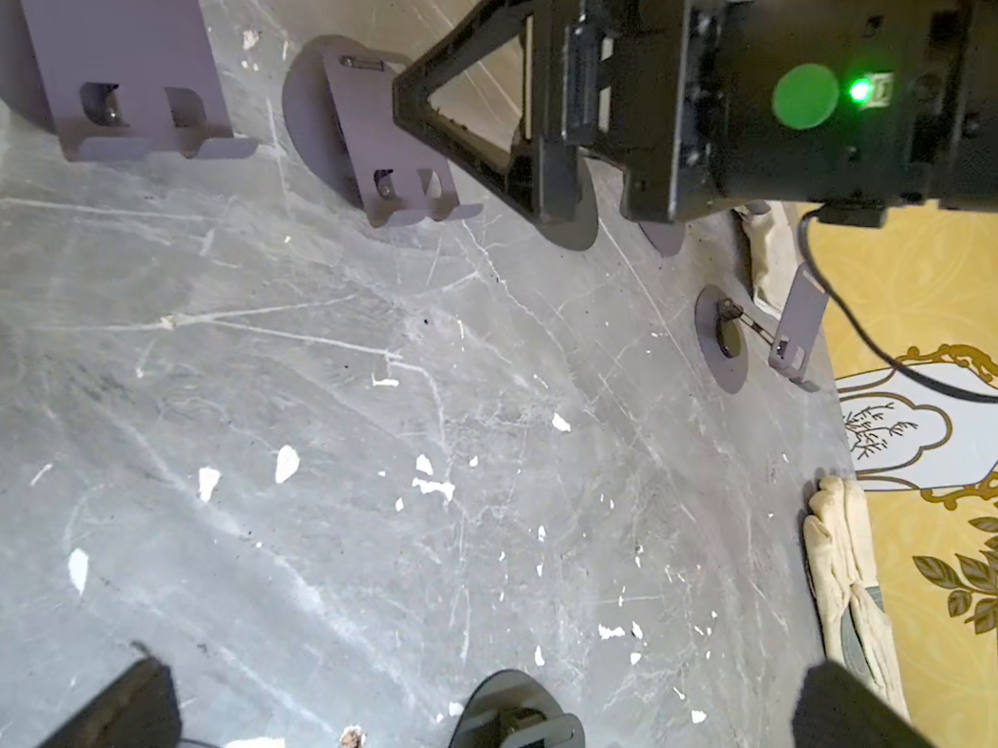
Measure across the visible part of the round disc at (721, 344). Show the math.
True size ≈ 8.2 cm
Edges: (702, 289), (737, 390)
Size in the image = √((737 − 702)² + (390 − 289)²) = 107 px
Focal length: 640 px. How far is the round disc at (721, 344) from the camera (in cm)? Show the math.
Depth = focal length × true size ÷ size in the image = 640 × 8.2 ÷ 107 = 49.0 cm
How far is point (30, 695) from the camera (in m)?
0.174
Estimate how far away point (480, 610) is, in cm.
28.9
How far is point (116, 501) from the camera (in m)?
0.199
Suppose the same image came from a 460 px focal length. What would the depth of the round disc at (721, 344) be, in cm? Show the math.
Depth = focal length × true size ÷ size in the image = 460 × 8.2 ÷ 107 = 35.3 cm
